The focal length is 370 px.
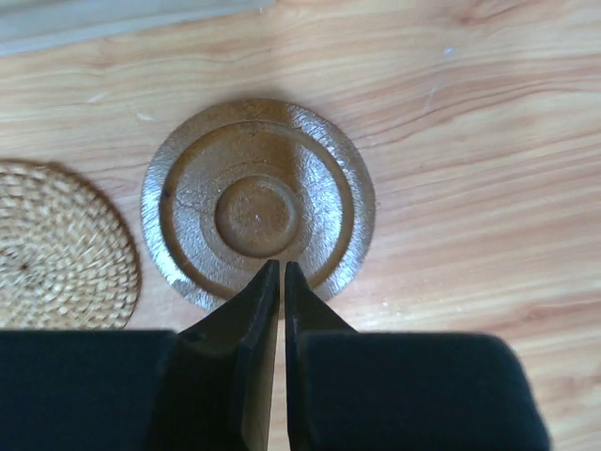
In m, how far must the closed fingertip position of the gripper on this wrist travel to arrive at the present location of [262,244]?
0.032

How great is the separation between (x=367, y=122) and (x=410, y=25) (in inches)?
1.76

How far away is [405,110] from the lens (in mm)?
170

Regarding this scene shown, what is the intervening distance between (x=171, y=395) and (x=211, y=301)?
0.526 feet

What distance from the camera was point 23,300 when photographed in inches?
7.15

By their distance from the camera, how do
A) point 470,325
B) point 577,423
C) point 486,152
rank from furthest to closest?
point 577,423 > point 470,325 > point 486,152

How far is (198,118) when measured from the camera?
0.523 ft

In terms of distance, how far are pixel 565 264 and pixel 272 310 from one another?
0.605 ft

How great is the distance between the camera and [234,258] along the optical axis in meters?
0.179

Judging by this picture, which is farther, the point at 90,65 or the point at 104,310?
the point at 104,310

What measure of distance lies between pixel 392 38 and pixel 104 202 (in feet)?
0.500

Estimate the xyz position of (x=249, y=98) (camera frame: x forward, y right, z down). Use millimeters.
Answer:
(164, -22, -56)

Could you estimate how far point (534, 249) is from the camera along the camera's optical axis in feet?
0.640

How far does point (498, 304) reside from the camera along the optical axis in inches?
8.05

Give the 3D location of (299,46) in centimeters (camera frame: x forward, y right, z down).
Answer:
(15.9, 0.1, -7.7)

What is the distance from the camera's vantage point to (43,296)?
18.2 cm

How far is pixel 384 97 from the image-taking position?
0.549ft

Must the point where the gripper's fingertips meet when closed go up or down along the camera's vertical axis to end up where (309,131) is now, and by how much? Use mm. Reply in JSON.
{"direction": "up", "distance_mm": 61}

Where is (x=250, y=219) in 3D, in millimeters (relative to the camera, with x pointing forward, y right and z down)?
(174, -23, -2)

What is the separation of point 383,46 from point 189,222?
4.67 inches

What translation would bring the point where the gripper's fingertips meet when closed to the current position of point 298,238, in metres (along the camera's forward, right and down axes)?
(0.028, 0.007, -0.012)

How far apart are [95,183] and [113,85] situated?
0.046 m

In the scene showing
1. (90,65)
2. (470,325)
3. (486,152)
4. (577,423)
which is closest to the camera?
(90,65)

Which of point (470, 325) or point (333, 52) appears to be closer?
point (333, 52)

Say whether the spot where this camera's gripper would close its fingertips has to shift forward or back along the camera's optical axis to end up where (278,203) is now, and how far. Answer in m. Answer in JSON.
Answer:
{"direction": "forward", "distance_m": 0.023}

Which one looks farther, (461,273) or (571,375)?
(571,375)

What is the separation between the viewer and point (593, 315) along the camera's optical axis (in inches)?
8.27
